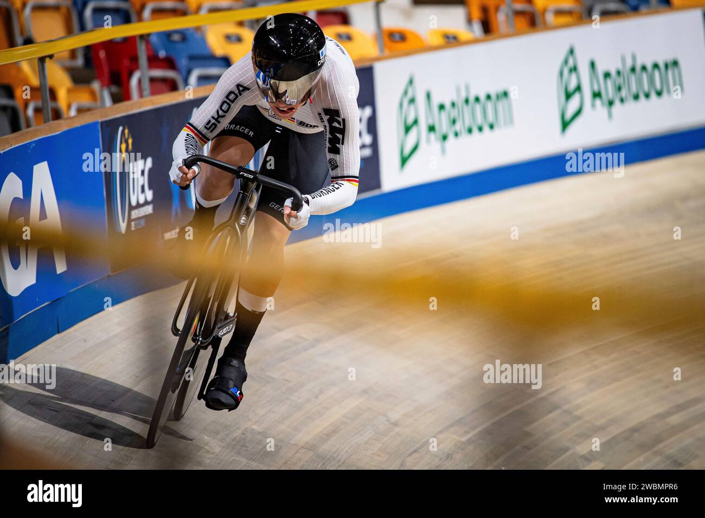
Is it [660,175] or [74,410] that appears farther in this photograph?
[660,175]

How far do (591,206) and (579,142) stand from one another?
1017 millimetres

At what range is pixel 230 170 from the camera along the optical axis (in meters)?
3.24

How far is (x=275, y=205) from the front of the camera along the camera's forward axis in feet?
11.6

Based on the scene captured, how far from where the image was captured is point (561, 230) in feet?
20.7

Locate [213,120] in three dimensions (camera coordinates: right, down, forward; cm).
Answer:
(-54, -54, 345)

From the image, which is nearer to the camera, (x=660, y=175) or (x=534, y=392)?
(x=534, y=392)

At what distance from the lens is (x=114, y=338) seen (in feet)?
14.4

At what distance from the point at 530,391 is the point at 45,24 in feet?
16.6

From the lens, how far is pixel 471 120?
6.95m

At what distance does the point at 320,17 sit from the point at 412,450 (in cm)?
581

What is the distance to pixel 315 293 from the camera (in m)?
5.14

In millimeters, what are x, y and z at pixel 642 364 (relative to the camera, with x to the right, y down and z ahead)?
(1367, 500, 4191)

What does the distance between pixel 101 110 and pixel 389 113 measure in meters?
2.41

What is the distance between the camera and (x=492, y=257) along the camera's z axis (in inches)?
225

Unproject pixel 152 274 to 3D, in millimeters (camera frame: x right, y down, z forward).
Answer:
(-1129, 90, 5023)

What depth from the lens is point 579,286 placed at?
5199 millimetres

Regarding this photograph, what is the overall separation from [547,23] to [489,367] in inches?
219

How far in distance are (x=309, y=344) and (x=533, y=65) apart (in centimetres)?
385

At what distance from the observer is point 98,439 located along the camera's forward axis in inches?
136
